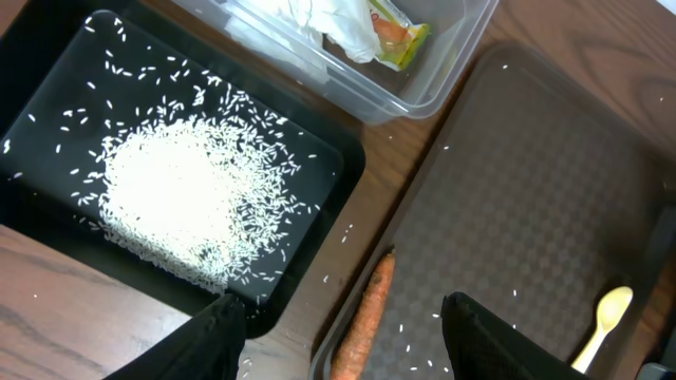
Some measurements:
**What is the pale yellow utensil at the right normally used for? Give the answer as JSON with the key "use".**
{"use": "scooping, stirring or eating food"}

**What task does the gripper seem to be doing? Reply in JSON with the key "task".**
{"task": "reaching for the carrot, seemingly to pick it up"}

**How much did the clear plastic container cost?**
Can't tell from the photo.

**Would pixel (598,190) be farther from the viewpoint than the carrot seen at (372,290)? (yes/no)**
yes

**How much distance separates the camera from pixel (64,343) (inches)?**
10.9

